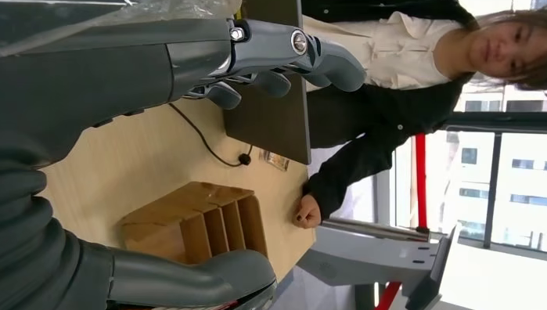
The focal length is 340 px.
Along the camera's viewing axis, the spot at pixel (416, 57) is 735 mm out.
In this image, the depth of the spot at pixel (416, 108) is roughly 769 mm.
The spot at pixel (303, 218) is at a depth of 766 mm.
In this image, the depth of the spot at pixel (362, 5) is roughly 764 mm.
The distance from the camera to the spot at pixel (444, 89) is 748 mm.
In this image, the depth of the spot at pixel (375, 160) is roughly 809 mm.
